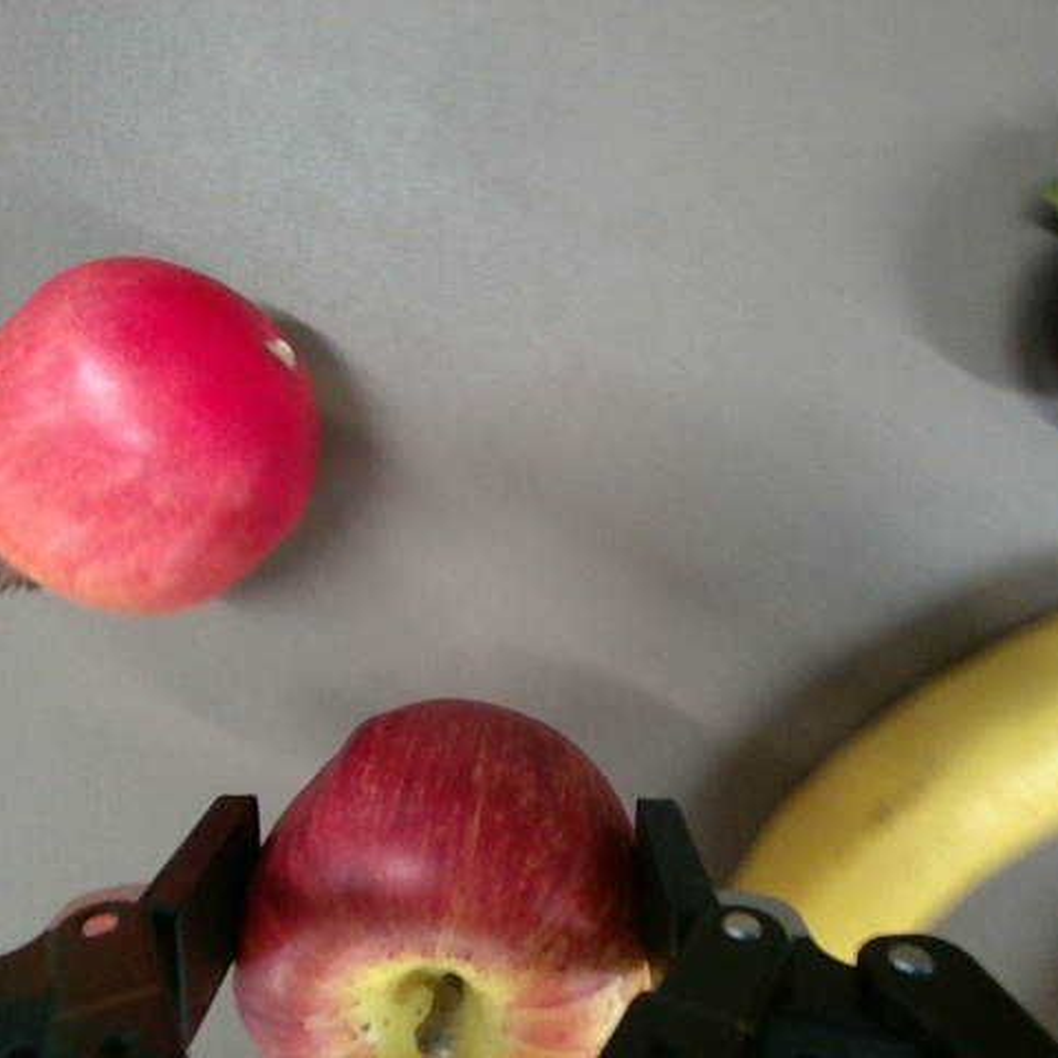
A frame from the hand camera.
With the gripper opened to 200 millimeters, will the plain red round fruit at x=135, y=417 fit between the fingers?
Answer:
Yep.
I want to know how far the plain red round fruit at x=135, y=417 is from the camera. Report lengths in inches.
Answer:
About 6.4 inches.
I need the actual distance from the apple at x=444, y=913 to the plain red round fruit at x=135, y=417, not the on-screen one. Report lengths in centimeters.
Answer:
About 10.6 centimeters.
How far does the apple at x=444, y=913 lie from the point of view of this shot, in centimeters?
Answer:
About 12.4 centimeters.
